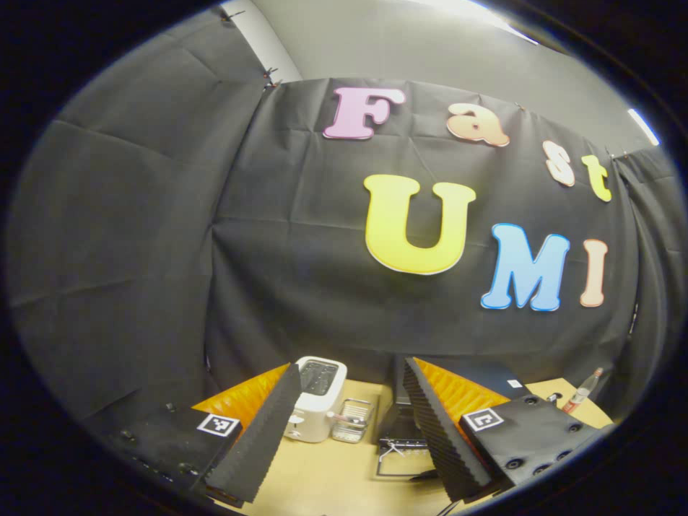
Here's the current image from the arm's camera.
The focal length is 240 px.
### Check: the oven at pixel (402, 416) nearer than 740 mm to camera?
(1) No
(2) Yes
(2) Yes

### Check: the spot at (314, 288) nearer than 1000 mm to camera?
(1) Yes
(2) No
(1) Yes

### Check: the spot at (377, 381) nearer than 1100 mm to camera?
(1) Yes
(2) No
(1) Yes

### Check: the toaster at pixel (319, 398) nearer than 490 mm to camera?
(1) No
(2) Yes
(2) Yes

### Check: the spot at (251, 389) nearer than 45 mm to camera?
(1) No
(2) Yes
(1) No

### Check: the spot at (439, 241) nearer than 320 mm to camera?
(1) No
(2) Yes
(1) No

